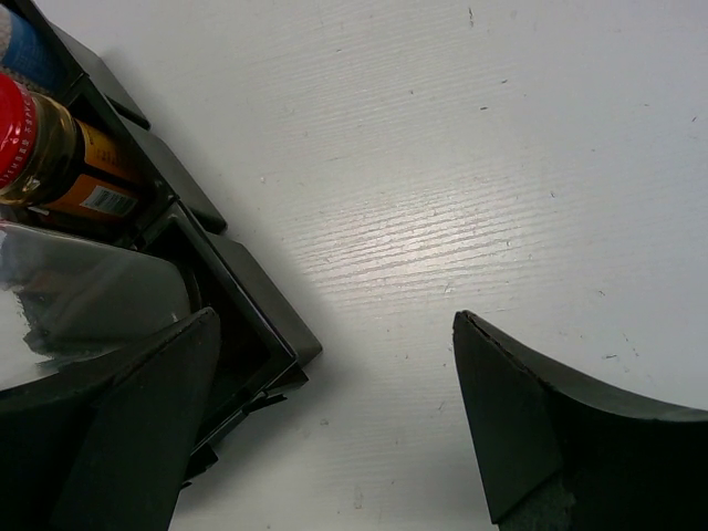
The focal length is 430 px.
<question>the depth at the bare table @ column 443, row 166 (cm)? Answer in a sentence.</question>
<answer>The distance from the camera to the bare table @ column 443, row 166 comes out to 29.0 cm.</answer>
<question>Tell me which of the spot at pixel column 367, row 444 and the black tray @ column 267, row 332 sits nearer to the lens. Answer in a sentence.</question>
<answer>Between the spot at pixel column 367, row 444 and the black tray @ column 267, row 332, the one more in the foreground is the black tray @ column 267, row 332.</answer>
<question>Which object has the greater depth, the spot at pixel column 396, row 87 or the spot at pixel column 580, row 227? Answer in a sentence.</question>
<answer>Out of the spot at pixel column 396, row 87 and the spot at pixel column 580, row 227, the one further from the camera is the spot at pixel column 396, row 87.</answer>
